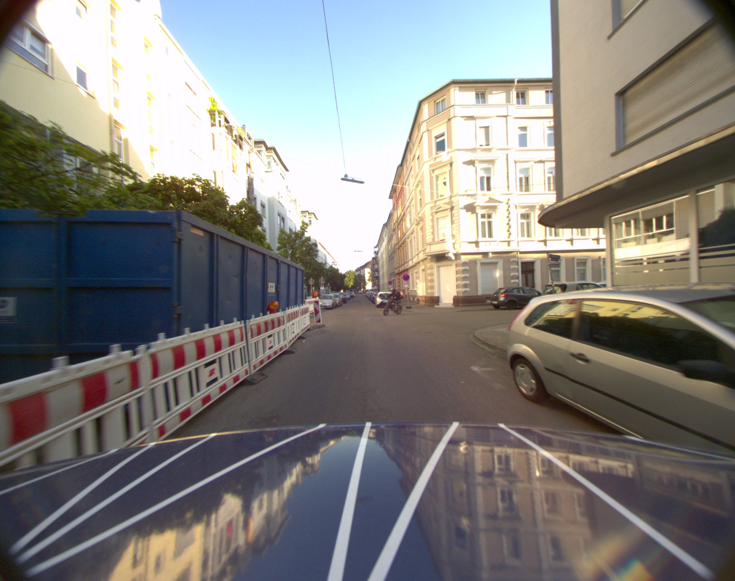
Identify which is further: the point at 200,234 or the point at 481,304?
the point at 481,304

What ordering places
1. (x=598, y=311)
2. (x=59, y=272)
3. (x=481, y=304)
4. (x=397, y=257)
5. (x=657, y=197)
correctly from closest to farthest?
(x=598, y=311) → (x=59, y=272) → (x=657, y=197) → (x=481, y=304) → (x=397, y=257)

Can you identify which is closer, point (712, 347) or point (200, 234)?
point (712, 347)

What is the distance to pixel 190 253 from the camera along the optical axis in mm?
3395

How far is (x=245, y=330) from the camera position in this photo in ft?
15.4

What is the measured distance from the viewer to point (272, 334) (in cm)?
596

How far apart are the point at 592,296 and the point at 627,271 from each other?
5.17m

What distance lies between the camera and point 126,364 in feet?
9.50

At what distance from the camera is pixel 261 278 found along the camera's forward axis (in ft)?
18.6

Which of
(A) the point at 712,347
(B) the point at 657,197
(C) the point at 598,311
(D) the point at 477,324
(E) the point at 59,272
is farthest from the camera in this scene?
(D) the point at 477,324

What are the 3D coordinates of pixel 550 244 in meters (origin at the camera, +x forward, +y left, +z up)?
(19.94, -14.04, 3.80)

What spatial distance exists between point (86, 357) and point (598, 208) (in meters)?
9.76

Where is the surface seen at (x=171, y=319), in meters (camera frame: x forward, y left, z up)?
(3.03, 2.31, -0.31)

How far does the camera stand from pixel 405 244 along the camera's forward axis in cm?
3300

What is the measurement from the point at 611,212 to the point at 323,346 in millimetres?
8094

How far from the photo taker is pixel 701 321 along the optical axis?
1898mm

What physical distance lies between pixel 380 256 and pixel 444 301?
60.0 m

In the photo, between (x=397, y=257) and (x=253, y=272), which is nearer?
(x=253, y=272)

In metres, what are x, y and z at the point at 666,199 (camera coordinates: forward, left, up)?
(4.87, -5.61, 1.76)

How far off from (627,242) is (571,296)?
4987 millimetres

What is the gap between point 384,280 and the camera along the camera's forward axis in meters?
66.4

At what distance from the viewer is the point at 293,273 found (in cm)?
846

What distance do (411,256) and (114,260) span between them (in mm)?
29309
